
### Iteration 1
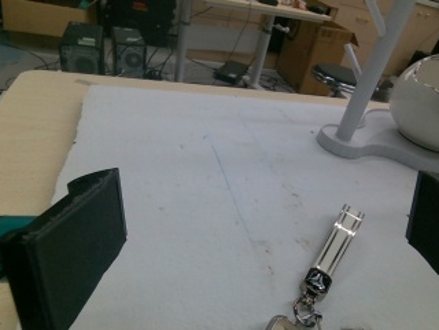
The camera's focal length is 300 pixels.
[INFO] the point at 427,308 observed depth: 197 mm.

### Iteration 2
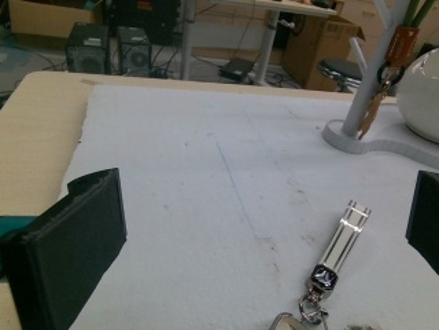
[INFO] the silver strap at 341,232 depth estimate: 220 mm.
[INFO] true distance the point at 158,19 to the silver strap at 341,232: 2692 mm.

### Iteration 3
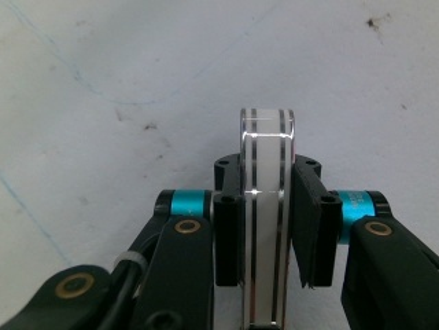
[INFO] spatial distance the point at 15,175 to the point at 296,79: 132 mm.
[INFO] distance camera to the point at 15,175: 134 mm.
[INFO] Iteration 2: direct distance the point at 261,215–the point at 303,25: 2491 mm.
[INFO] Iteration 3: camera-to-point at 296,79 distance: 135 mm.
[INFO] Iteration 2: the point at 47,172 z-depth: 271 mm.
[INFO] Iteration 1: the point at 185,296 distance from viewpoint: 179 mm.
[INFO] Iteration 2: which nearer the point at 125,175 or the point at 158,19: The point at 125,175.
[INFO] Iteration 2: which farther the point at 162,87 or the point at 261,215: The point at 162,87.
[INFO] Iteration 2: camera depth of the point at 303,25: 2348 mm.
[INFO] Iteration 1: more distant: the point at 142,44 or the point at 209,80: The point at 209,80.
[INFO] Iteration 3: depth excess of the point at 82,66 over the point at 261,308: 59 mm.
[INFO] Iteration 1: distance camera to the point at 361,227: 254 mm.
